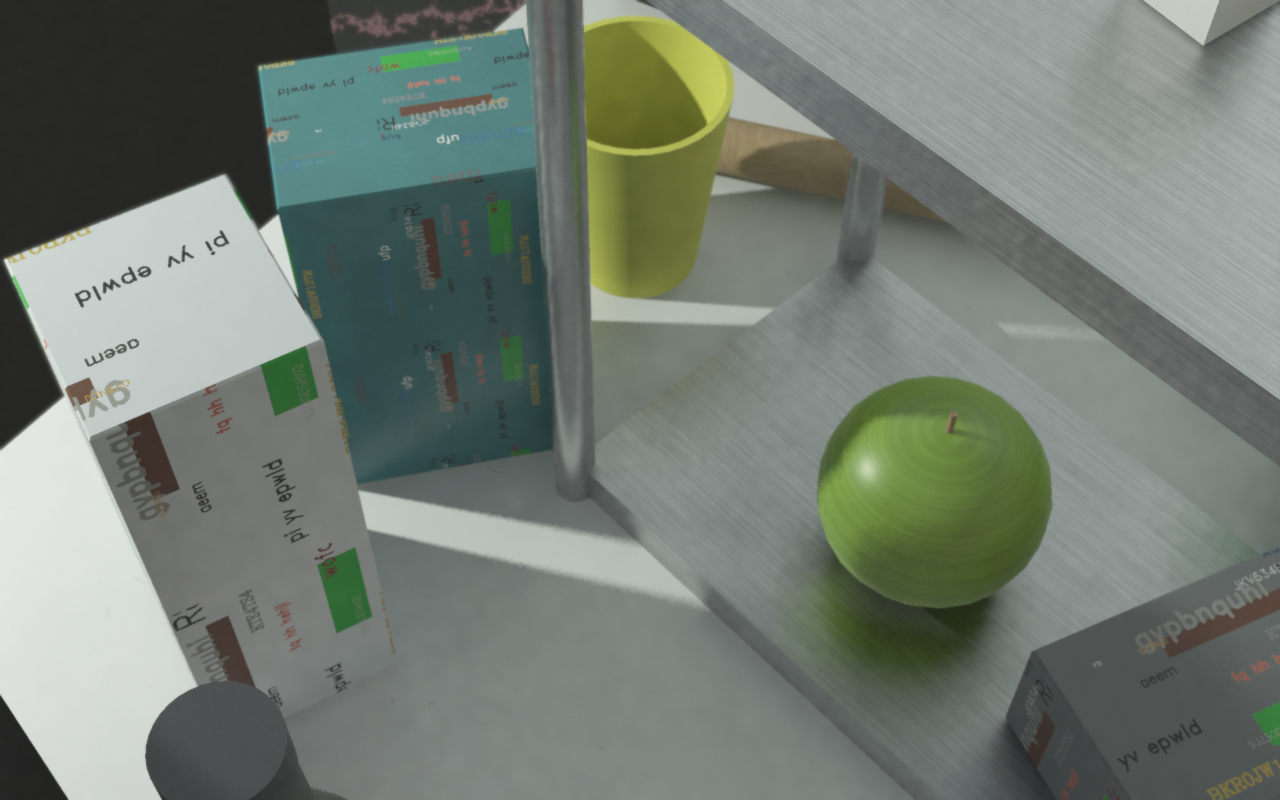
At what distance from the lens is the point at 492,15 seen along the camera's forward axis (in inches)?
82.40

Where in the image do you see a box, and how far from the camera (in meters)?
(418, 245), 0.583 meters

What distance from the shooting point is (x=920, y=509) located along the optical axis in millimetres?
583

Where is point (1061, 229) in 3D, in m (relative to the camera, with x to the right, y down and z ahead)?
(0.092, -0.037, 0.384)

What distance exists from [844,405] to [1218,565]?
151 mm

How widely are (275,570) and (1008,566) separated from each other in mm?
243

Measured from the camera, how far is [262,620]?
57.4cm

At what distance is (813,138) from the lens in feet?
2.504

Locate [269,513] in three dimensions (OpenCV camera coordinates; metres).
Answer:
(-0.112, 0.034, 0.532)

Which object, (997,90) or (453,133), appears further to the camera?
(453,133)

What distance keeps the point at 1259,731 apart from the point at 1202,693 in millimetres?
20

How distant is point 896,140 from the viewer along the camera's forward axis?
0.406 metres

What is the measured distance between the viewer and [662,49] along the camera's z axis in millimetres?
706

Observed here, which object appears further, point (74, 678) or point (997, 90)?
point (74, 678)

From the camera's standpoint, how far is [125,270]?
499 millimetres

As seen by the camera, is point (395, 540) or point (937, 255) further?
point (937, 255)

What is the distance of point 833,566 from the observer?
0.648 meters

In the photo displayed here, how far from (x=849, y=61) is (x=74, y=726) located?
38.3 cm
